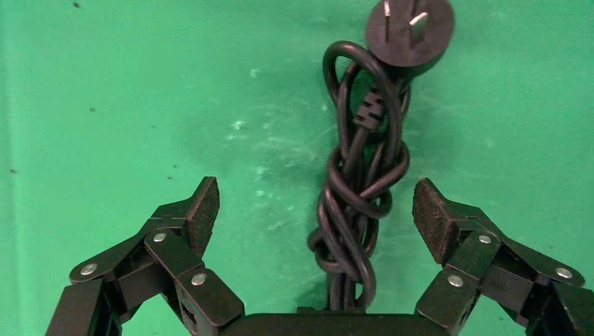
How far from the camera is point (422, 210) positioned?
5.85 inches

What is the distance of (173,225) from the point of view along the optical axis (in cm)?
11.3

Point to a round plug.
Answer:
(409, 27)

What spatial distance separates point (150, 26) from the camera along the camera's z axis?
189 mm

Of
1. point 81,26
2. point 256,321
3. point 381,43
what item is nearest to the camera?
point 256,321

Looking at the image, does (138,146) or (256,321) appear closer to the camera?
(256,321)

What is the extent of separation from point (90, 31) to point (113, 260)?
0.544ft

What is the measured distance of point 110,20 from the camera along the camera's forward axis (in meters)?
0.190

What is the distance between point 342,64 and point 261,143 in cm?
7.0

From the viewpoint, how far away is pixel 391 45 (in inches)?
5.43

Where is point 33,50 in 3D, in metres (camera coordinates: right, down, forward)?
(-0.165, -0.075, 0.197)

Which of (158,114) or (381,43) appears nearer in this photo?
(381,43)

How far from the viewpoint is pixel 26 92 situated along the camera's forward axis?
202 millimetres

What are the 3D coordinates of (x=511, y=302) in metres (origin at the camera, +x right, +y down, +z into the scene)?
(0.073, 0.045, 0.102)

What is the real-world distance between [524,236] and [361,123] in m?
0.139

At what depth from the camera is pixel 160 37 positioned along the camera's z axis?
0.190 meters

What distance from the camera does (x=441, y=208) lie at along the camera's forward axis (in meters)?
0.127

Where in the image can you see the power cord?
(361, 188)

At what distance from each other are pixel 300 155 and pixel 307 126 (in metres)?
0.020
